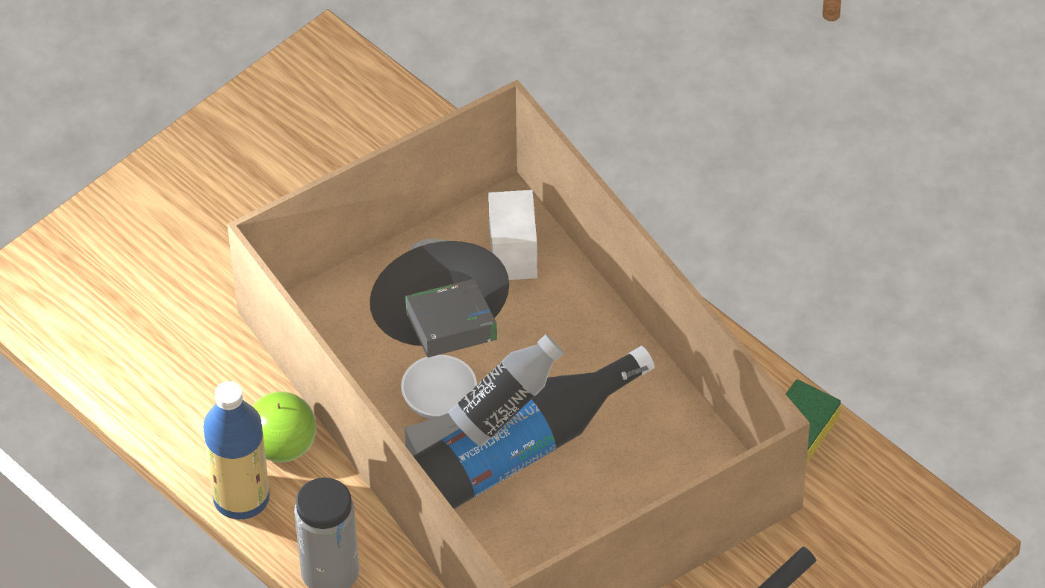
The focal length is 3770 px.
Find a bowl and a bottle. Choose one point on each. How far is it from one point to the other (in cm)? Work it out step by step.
Bowl: at (437, 384), depth ≈ 443.2 cm
Bottle: at (526, 431), depth ≈ 427.7 cm
Offset across the image ≈ 11.6 cm
Depth offset = 443.2 − 427.7 = 15.5 cm
Total distance = √(offset across the image² + depth offset²) = √(11.6² + 15.5²) = 19.4 cm
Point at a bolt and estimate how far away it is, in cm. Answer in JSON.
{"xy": [634, 371], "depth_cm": 432.8}
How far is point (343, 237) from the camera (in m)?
4.512
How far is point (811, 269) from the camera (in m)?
5.687
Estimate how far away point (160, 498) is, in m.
5.449
